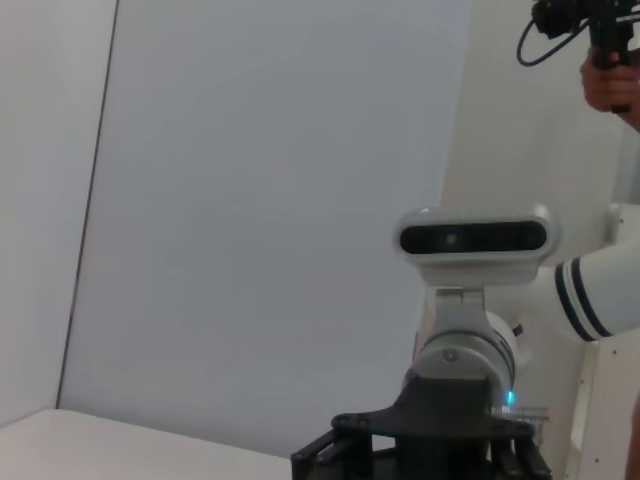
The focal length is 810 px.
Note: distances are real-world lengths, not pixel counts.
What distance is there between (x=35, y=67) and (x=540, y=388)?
157.4 centimetres

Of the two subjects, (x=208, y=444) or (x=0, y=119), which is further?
(x=208, y=444)

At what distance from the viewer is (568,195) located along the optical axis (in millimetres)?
1990

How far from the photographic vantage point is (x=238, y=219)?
3.021ft

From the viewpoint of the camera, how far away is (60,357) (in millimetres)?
934

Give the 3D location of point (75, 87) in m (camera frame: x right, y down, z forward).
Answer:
(-0.264, -0.165, 0.869)

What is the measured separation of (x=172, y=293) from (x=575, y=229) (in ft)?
4.35

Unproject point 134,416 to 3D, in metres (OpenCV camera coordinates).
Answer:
(-0.212, 0.202, 0.934)

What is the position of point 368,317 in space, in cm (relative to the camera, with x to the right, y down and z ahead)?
(5.4, 8.6, 90.6)

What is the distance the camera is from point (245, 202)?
0.92 m

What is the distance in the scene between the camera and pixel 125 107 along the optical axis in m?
0.94

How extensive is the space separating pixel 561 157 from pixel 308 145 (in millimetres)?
1227

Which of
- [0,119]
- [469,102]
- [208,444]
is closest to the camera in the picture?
[0,119]

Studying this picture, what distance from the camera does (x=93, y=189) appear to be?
3.087 feet

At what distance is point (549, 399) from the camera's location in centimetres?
202.6

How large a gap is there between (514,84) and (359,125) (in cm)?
118.4

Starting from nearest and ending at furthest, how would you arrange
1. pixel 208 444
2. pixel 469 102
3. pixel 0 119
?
pixel 0 119
pixel 208 444
pixel 469 102

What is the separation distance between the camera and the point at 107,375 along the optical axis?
0.94 metres

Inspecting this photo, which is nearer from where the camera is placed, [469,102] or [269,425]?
[269,425]

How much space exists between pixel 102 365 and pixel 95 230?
0.16 meters

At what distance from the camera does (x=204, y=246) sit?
3.039 feet

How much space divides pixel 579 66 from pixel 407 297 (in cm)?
127.1

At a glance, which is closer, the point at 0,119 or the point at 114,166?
the point at 0,119
